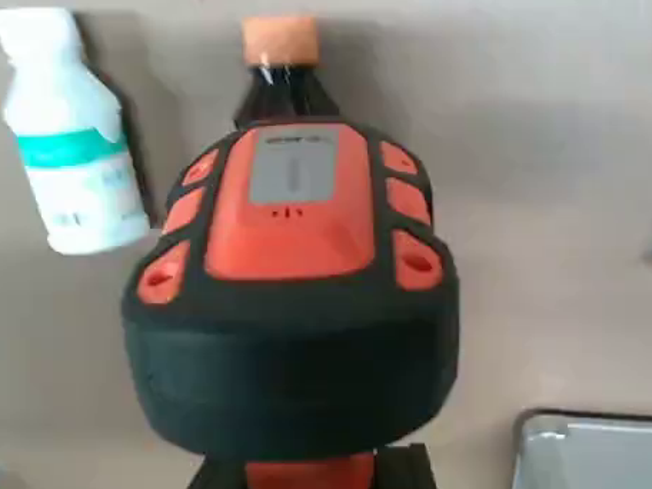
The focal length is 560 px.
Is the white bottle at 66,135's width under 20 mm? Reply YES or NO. NO.
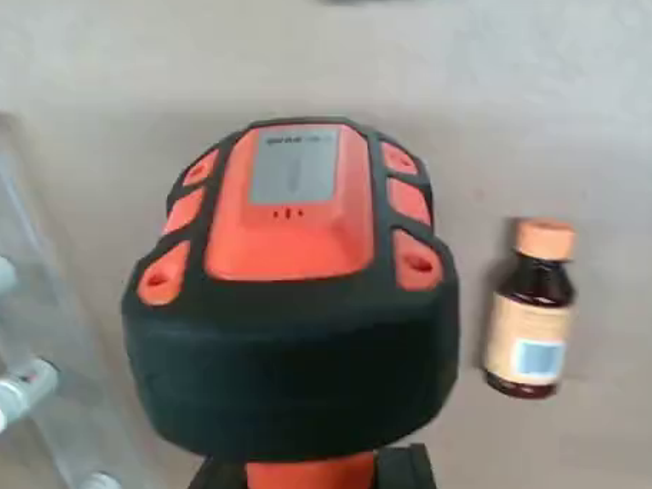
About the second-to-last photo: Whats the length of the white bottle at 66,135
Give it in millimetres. 98 mm or so.
